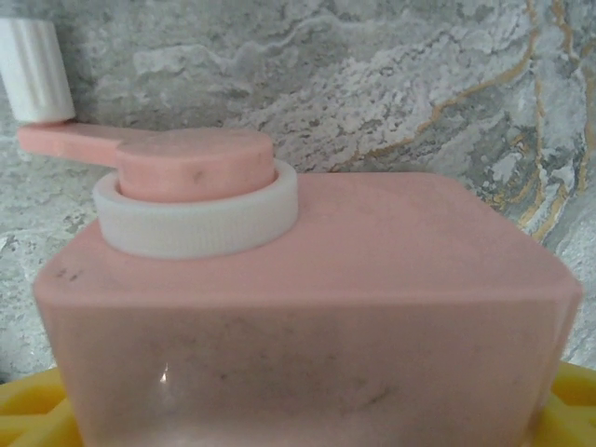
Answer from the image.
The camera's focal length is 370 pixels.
Q: Estimate the distance that separates the spot at 420,215 and the spot at 51,239. (Unit: cm)
A: Approximately 9.4 cm.
Q: How far from the camera would you say the pink box near 306,307 is? (Unit: cm)
A: Looks like 4.9 cm.
Q: How distant is the pink box near 306,307 from the spot at 393,167? (Unit: cm)
A: It comes to 5.7 cm.
Q: closer one? the spot at 420,215 / the spot at 393,167
A: The spot at 420,215 is closest.
Q: farther from camera: the spot at 189,142 than the spot at 287,150?
A: no
Q: Let me know the depth of the spot at 51,239. (Unit: cm)
A: 9.7 cm, roughly.
Q: Camera-to-spot at 319,125 range? (Unit: cm)
A: 8.8 cm, roughly.
